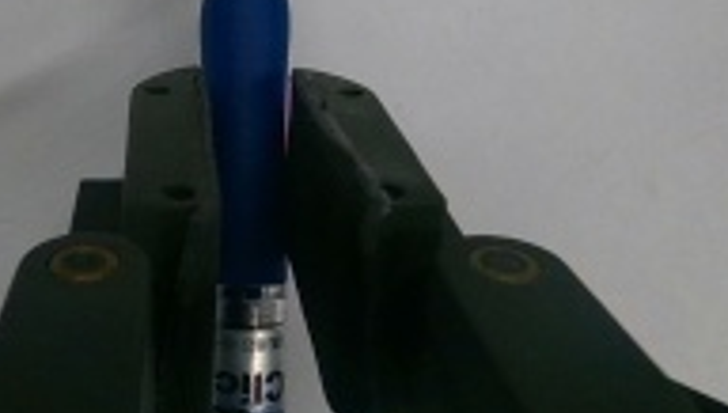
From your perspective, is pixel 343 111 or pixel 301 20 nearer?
pixel 343 111

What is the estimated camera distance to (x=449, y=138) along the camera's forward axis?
13.8 cm

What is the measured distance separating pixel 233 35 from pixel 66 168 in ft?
0.11

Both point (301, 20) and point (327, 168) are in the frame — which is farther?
point (301, 20)

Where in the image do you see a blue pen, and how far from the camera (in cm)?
(248,100), 8.9 cm

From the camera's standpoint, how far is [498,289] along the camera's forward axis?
0.241 ft

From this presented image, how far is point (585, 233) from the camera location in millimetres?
150

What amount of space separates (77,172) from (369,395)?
0.171 ft

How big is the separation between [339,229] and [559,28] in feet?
0.28

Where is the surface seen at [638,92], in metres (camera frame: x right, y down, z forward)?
(0.048, -0.021, 0.158)

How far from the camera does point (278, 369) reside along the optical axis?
0.09m

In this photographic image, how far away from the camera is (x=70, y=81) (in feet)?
0.35

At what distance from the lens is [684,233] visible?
0.16 meters

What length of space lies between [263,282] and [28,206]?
0.121ft

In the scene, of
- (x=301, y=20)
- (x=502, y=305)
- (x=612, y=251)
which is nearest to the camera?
(x=502, y=305)

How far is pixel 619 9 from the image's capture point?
0.16m

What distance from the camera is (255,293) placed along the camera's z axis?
0.295ft

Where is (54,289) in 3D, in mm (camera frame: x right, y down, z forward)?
(-25, 7, 64)
